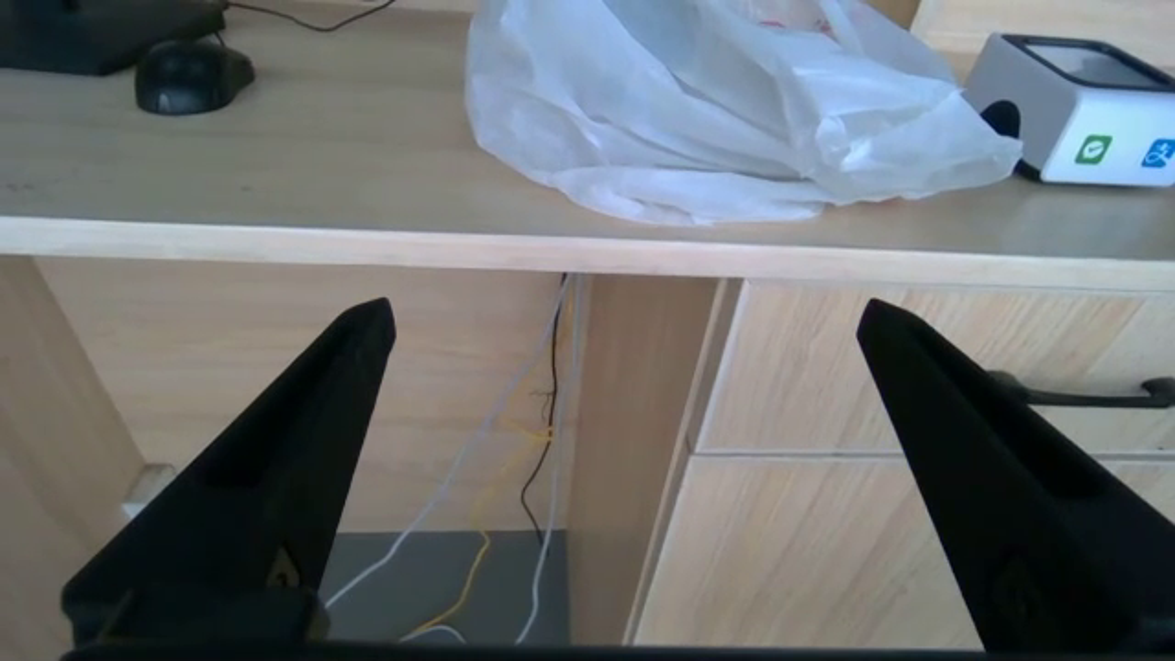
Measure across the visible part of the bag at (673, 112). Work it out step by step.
Physical size ~ 24.5 cm
Opposite edges: (467, 112), (973, 112)
Size in pixels = 973 - 467 = 506 px
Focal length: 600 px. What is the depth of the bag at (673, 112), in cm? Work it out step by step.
Depth = focal length * physical size / size in pixels = 600 * 24.5 / 506 = 29.1 cm
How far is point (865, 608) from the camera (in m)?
0.53
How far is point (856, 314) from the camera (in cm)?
31.7
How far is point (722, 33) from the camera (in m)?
0.23
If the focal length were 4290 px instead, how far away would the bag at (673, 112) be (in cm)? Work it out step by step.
Depth = focal length * physical size / size in pixels = 4290 * 24.5 / 506 = 207.7 cm
